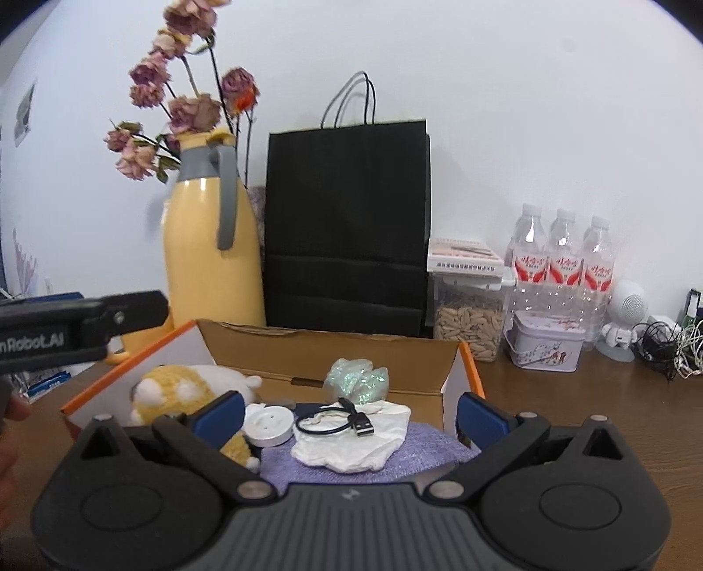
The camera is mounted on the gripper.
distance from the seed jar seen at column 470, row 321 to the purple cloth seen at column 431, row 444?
254 millimeters or so.
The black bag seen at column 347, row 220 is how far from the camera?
The camera is 454 millimeters from the black bag seen at column 347, row 220.
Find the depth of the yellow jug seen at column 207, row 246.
I'd estimate 369 millimeters.
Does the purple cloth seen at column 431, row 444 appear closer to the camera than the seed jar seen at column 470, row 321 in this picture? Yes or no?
yes
